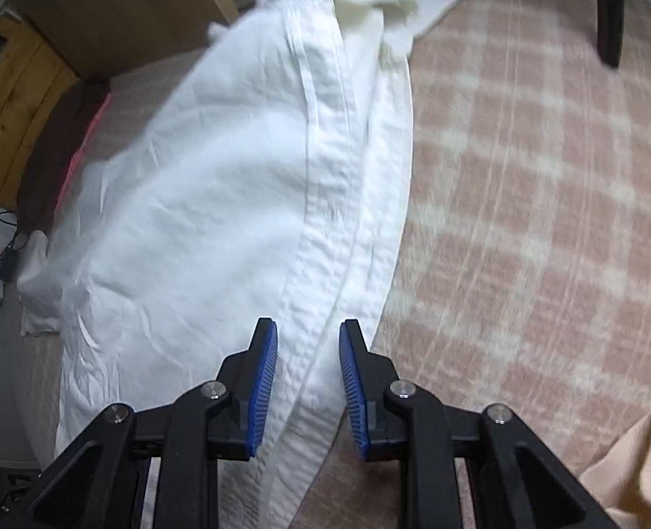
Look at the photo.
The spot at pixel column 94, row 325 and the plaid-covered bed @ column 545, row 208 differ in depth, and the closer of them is the plaid-covered bed @ column 545, row 208.
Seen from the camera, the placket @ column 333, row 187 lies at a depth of 13.6 cm.
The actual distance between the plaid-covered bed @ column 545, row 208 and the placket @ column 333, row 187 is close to 9.7 cm.
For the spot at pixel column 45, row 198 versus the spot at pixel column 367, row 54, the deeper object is the spot at pixel column 45, row 198.
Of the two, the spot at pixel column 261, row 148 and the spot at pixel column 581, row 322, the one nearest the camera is the spot at pixel column 581, row 322.
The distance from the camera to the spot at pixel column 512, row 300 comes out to 11.9 cm.
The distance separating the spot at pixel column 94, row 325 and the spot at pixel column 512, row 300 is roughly 20.8 cm.
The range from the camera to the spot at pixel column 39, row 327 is 29.1 cm.
